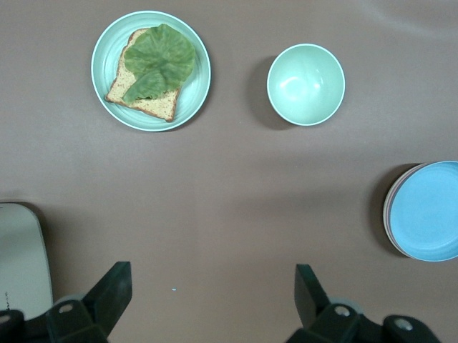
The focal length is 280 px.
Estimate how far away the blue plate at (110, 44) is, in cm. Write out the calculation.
True size ≈ 19.9 cm
Edges: (91, 71), (210, 71)
Size in the image = 210 − 91 = 119 px
Distance from the camera = focal length × true size / size in the image = 280 × 19.9 / 119 = 46.8 cm
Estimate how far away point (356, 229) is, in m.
0.554
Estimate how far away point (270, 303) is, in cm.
55.3
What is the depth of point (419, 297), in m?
0.582
